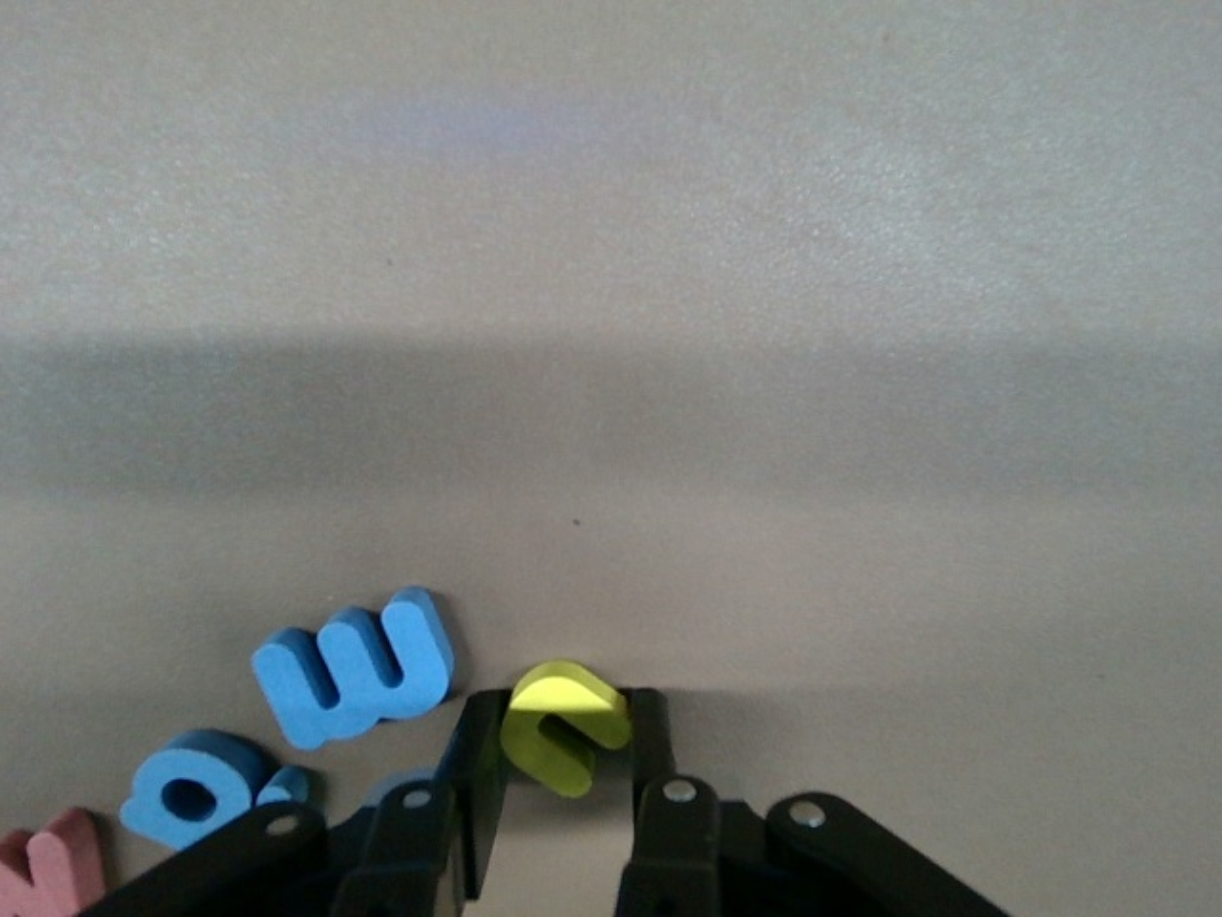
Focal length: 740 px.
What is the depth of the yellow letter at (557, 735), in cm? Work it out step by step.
Actual size ≈ 2.5 cm
Edges: (530, 777), (596, 677)
Apparent size = √((596 - 530)² + (777 - 677)²) = 120 px
Depth = focal length × actual size / apparent size = 740 × 2.5 / 120 = 15.4 cm
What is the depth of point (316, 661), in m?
0.150
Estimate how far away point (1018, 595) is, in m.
0.154
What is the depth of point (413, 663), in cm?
14.6
